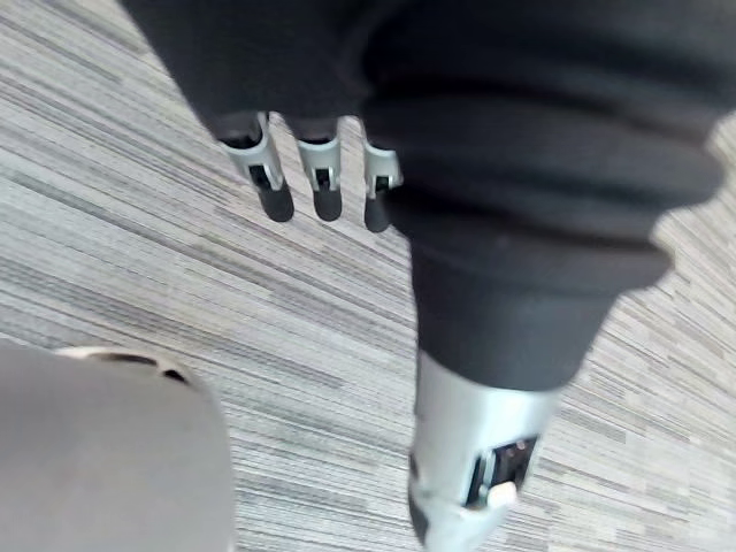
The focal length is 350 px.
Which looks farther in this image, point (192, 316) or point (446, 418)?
point (192, 316)

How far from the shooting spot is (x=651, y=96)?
9.0 cm

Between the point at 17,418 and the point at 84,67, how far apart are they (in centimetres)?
57.4

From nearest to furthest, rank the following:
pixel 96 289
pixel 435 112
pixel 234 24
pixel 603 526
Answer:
pixel 435 112 < pixel 234 24 < pixel 96 289 < pixel 603 526

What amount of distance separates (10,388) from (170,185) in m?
0.44

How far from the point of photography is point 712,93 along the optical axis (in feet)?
0.29

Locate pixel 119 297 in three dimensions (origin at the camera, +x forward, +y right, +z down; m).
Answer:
(0.474, -0.351, 0.015)

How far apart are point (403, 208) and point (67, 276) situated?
55.1 cm

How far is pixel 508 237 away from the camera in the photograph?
0.257ft

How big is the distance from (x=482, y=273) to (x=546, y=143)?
0.03 meters

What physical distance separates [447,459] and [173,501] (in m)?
0.17

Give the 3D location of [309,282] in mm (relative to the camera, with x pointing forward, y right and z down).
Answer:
(583, -113, -7)

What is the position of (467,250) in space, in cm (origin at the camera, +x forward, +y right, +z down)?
(8.3, 2.2, -0.9)

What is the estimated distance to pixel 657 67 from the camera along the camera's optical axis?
85 millimetres

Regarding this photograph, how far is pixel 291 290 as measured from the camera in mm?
569

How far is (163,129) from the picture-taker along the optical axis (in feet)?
1.73

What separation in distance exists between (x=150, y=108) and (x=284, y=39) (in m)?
0.54

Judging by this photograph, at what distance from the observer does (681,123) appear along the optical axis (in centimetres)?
9.4

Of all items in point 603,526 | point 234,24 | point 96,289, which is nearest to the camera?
point 234,24

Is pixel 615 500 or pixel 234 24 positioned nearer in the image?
pixel 234 24

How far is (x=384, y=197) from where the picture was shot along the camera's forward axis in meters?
0.11

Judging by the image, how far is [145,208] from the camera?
0.50m

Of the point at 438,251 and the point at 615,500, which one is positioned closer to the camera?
the point at 438,251
